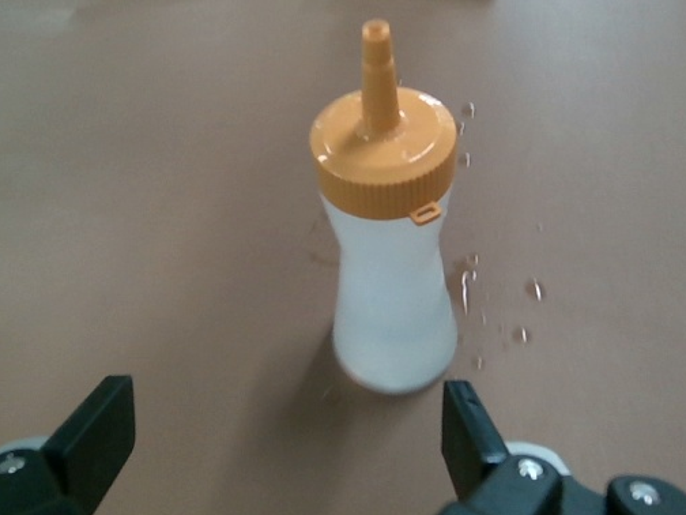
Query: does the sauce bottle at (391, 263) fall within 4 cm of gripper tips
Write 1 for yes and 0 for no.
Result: 0
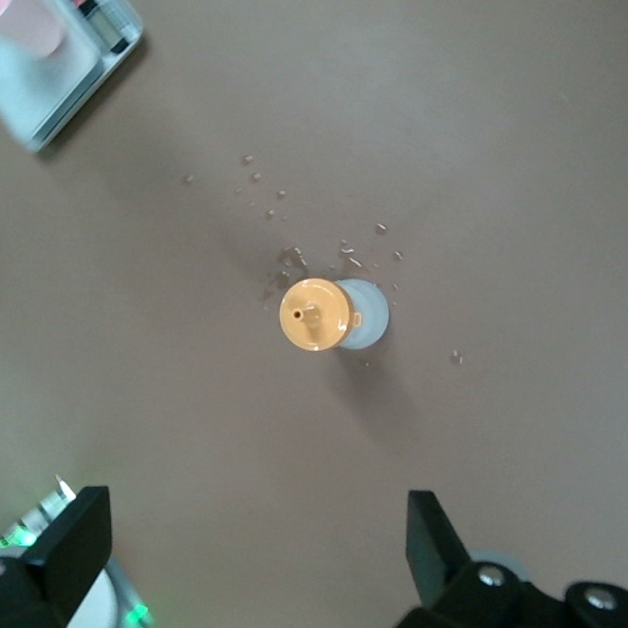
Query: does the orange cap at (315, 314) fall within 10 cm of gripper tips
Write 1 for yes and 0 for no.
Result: 0
